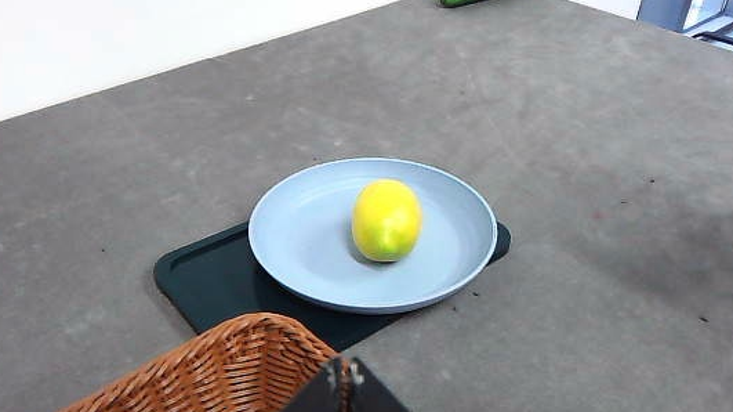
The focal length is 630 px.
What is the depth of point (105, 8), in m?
0.704
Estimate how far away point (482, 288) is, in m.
0.497
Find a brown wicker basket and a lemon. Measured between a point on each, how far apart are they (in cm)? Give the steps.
Brown wicker basket: pixel (216, 389), depth ≈ 37.9 cm
Lemon: pixel (387, 213), depth ≈ 48.1 cm
Offset in the image plane ≈ 15.8 cm
Depth offset = 48.1 − 37.9 = 10.2 cm
Total distance = √(offset in the image plane² + depth offset²) = √(15.8² + 10.2²) = 18.8 cm
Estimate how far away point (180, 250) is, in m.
0.523
